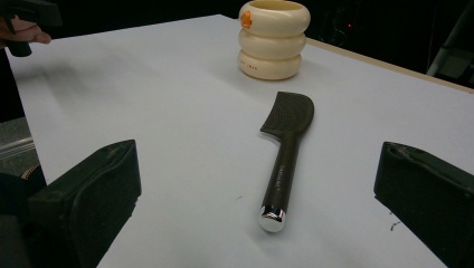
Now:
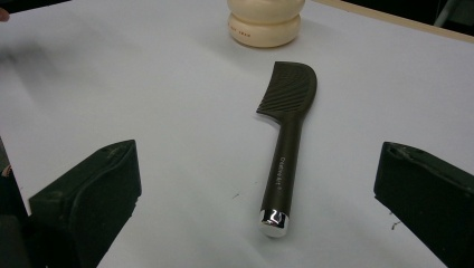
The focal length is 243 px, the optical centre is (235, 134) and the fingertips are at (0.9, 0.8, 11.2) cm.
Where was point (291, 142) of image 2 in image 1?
[290, 154]
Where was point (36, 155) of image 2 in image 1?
[62, 155]
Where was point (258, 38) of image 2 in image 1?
[264, 71]
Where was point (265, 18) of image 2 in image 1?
[270, 55]
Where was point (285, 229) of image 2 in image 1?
[283, 224]
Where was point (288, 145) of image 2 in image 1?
[287, 156]
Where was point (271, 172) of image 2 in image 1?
[271, 178]
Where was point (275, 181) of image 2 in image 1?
[275, 184]
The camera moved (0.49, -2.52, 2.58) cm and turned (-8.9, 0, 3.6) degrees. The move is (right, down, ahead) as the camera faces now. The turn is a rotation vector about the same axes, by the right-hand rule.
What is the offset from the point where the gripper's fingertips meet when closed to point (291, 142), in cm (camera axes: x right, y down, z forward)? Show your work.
Same point in image 1: (290, 154)
Lens distortion: small
Corrected for the turn = (290, 154) rotated by (8.9, 0, -3.6) degrees = (290, 113)
Parallax in y = 113 − 142 = -29 px
Pixels from centre = 113 − 134 = -21 px
Depth = (focal length × move down − pixels from centre × move ahead) / parallax = (243 × (-2.52) − (-21) × 2.58) / (-29) = (-612.36 − (-54.18)) / (-29) = -558.18 / (-29) = 19.2 cm
Right of the camera = (x − centre x) × depth / focal length = (291 − 235) × 19.2 / 243 = 4.4 cm
Down from the camera = (y − centre y) × depth / focal length = (142 − 134) × 19.2 / 243 = 0.6 cm
Offset = (right, down, depth) − fingertips = (4.4, 0.6, 19.2) − (0.9, 0.8, 11.2) = (3.5, -0.2, 8.0) cm
Between the fingers? no
